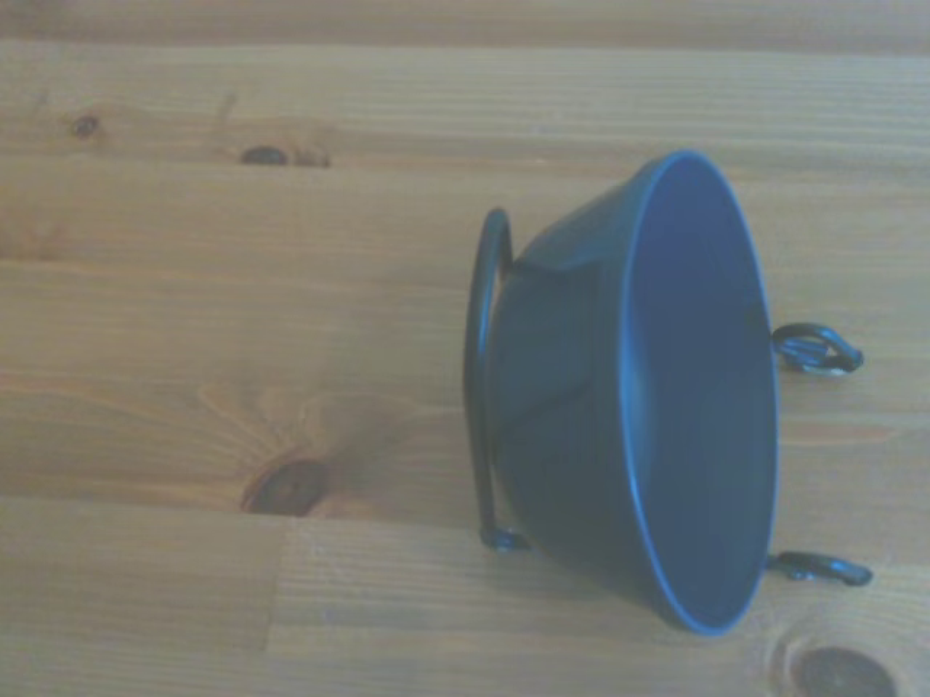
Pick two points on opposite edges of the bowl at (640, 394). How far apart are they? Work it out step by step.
True size ≈ 12.4 cm
Opposite edges: (655, 159), (670, 622)
Size in the image = sqrt((670 - 655)^2 + (622 - 159)^2) = 463 px
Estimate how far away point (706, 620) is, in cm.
24.4
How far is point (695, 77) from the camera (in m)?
0.359
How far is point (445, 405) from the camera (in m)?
0.322
